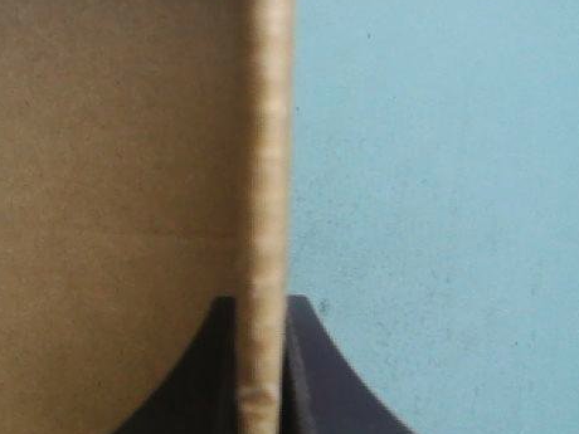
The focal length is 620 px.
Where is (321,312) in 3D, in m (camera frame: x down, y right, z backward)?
(0.064, 0.021, -0.422)

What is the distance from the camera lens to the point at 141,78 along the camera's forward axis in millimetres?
154

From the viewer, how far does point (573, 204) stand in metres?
0.471

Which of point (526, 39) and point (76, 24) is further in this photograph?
point (526, 39)

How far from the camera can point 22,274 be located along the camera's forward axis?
0.163 m

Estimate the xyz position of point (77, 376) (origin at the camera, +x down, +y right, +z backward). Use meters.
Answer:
(0.043, -0.058, -0.170)

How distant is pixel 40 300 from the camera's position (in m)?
0.165

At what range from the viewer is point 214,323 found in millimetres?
105

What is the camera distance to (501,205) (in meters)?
0.462

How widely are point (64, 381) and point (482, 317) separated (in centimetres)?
33.0

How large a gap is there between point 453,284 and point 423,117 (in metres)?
0.126

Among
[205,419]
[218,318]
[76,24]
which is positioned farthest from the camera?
[76,24]

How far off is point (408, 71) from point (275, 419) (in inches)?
16.55

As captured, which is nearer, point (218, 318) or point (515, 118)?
point (218, 318)

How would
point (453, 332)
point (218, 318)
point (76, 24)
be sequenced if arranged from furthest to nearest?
1. point (453, 332)
2. point (76, 24)
3. point (218, 318)

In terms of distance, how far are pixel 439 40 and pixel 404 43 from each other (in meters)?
0.029

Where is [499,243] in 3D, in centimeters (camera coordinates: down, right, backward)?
(1.8, 14.8, -45.4)

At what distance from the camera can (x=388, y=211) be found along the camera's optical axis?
44.7 centimetres

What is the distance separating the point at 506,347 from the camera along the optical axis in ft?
1.428

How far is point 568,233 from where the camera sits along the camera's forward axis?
464mm

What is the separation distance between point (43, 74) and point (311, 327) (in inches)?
3.83

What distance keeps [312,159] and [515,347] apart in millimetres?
187

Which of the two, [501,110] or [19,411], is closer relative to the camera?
[19,411]
